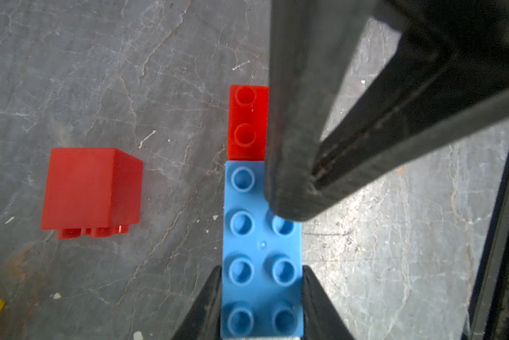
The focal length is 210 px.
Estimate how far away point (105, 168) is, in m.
0.11
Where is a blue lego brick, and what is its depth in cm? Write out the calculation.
Position in the image: (262, 259)
Edges: (223, 249), (301, 249)
Span in pixels = 301 - 223 = 78 px
True span ≈ 3.0 cm
Distance = focal length * true span / span in pixels = 210 * 3.0 / 78 = 8.1 cm
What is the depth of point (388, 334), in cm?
13.5
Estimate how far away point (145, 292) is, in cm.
12.7
